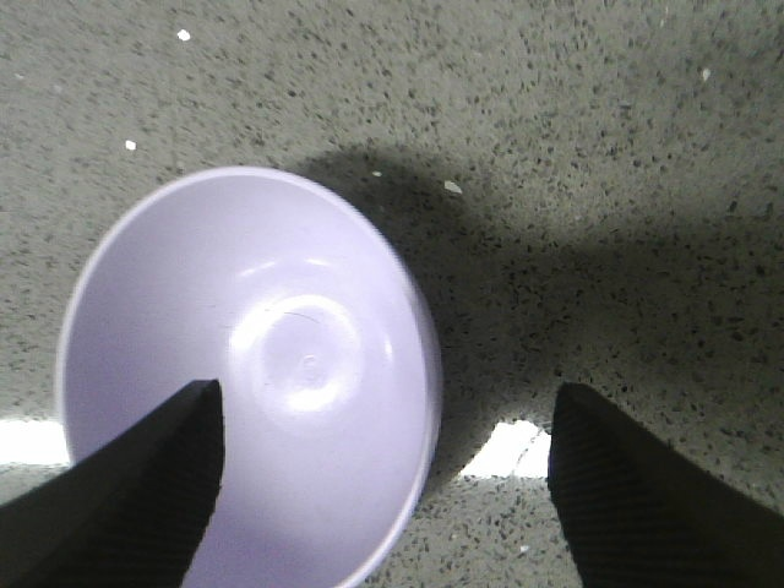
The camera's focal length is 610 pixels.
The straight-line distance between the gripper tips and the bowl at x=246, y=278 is 11.2 centimetres.
